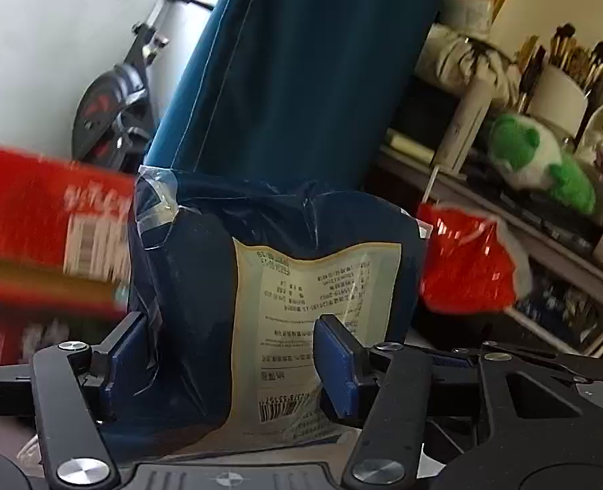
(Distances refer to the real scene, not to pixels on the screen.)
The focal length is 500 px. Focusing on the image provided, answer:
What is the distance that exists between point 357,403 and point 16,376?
0.231 ft

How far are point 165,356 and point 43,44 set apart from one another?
6.749ft

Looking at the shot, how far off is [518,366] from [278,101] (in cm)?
56.6

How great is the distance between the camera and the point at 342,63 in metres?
0.608

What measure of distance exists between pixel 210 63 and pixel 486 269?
0.421m

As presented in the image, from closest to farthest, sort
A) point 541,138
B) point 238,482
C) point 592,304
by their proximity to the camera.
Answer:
1. point 238,482
2. point 592,304
3. point 541,138

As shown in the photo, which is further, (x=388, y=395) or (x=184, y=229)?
(x=184, y=229)

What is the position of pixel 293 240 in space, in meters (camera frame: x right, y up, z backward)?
(-0.003, 0.001, -0.164)

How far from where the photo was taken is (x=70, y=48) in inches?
71.35

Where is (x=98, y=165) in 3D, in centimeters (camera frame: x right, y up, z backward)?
(-75.8, 29.7, -175.7)

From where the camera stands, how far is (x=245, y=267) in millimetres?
152

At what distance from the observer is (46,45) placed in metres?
1.735

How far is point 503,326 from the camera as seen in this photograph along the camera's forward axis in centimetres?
99.9

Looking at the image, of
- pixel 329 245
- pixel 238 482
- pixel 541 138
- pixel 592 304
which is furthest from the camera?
pixel 541 138

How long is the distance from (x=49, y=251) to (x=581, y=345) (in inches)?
26.83

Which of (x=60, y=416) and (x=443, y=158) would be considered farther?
(x=443, y=158)

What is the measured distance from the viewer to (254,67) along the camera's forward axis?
0.584 m

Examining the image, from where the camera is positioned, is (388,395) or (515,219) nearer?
(388,395)

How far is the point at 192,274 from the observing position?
5.61 inches

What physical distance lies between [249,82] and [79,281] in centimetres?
31.3

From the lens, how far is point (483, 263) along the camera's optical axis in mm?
604

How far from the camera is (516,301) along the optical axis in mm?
615

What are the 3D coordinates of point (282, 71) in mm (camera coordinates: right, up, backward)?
(-21, 216, -601)
